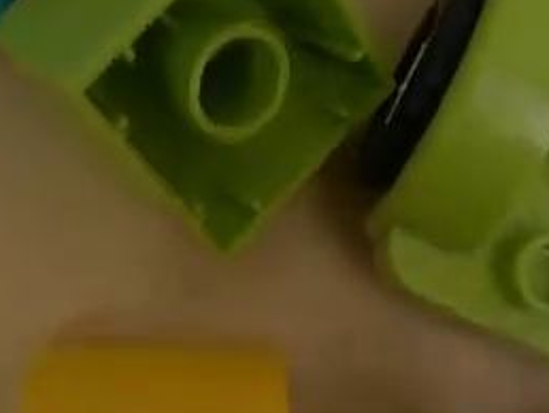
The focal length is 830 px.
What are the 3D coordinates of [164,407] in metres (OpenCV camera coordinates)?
(-0.012, 0.023, 0.092)

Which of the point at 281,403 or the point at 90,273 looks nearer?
the point at 281,403

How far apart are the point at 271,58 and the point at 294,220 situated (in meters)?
0.026

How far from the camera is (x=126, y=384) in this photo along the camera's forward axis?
0.094 meters

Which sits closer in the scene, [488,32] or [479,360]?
[488,32]

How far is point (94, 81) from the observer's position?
95 millimetres

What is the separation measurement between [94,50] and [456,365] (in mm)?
64

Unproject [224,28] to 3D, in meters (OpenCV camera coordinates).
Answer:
(-0.006, -0.020, 0.095)

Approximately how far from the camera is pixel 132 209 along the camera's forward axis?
11.5 cm

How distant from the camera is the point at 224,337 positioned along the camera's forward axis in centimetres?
11.4

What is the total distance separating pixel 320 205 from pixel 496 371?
1.29 inches

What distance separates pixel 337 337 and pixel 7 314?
4.6cm

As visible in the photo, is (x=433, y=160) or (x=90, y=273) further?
(x=90, y=273)

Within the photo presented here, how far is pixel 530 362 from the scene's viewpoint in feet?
0.382

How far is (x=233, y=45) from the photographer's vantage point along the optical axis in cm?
10.2

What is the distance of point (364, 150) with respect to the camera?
0.105 meters

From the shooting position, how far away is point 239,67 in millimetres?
103

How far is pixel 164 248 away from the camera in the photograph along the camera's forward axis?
0.115m

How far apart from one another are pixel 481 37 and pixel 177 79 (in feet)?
0.108

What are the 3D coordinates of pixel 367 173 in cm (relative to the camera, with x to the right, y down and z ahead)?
(1.1, -0.4, 10.6)
